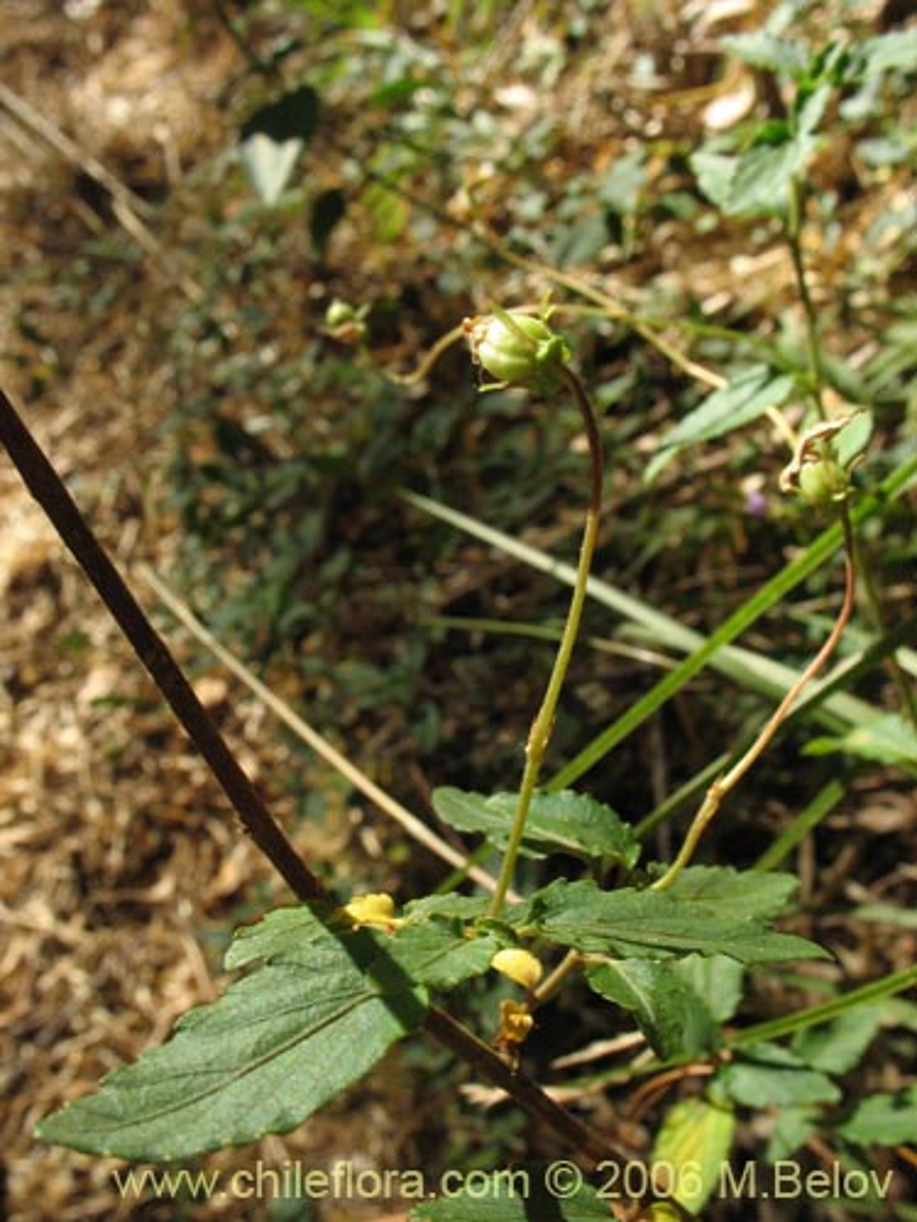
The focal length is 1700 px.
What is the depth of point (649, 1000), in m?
0.147
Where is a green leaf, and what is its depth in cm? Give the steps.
Location: (253, 1052)
Opposite edges: (62, 1145), (394, 964)
Apparent span = √((394 − 62)² + (1145 − 964)²) = 378 px
True span ≈ 2.9 cm
Depth = focal length × true span / apparent span = 1700 × 2.9 / 378 = 13.0 cm
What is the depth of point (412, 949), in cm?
13.9
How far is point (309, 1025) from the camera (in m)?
0.134
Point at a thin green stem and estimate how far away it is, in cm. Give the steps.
Location: (563, 656)
Opposite edges: (495, 915), (578, 377)
Apparent span = √((578 − 495)² + (915 − 377)²) = 544 px
True span ≈ 4.8 cm
Depth = focal length × true span / apparent span = 1700 × 4.8 / 544 = 15.0 cm
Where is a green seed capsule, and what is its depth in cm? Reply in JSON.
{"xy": [519, 350], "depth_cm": 14.6}
